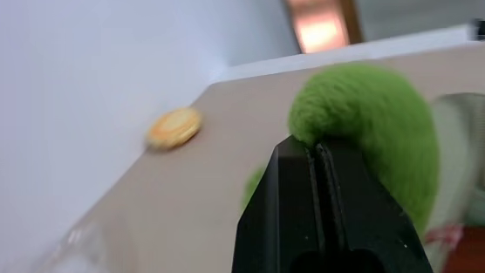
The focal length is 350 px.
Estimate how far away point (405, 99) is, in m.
0.088
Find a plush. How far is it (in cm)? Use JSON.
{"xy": [373, 126], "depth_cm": 8.2}
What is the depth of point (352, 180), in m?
0.067
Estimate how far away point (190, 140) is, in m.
0.603
